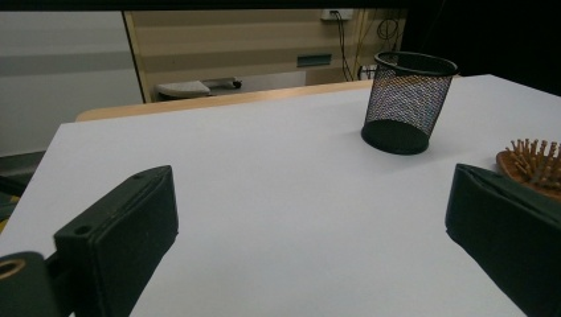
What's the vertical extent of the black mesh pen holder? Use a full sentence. The black mesh pen holder stands 9.8 cm high.
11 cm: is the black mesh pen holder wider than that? No
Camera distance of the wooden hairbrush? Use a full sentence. The camera is separated from the wooden hairbrush by 27.3 cm.
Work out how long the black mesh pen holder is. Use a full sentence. The estimated length of the black mesh pen holder is 12.6 cm.
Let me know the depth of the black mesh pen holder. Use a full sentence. The range from the camera to the black mesh pen holder is 29.8 cm.
